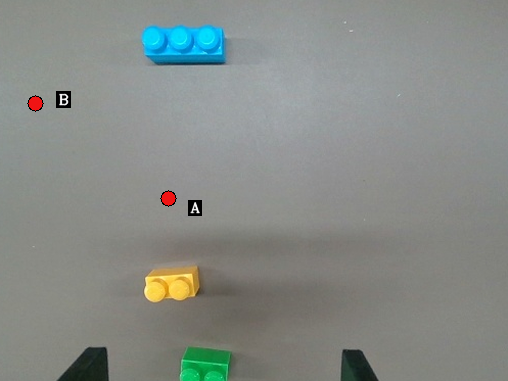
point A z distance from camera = 53.3cm.
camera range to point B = 52.4cm.
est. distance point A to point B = 21.4cm.
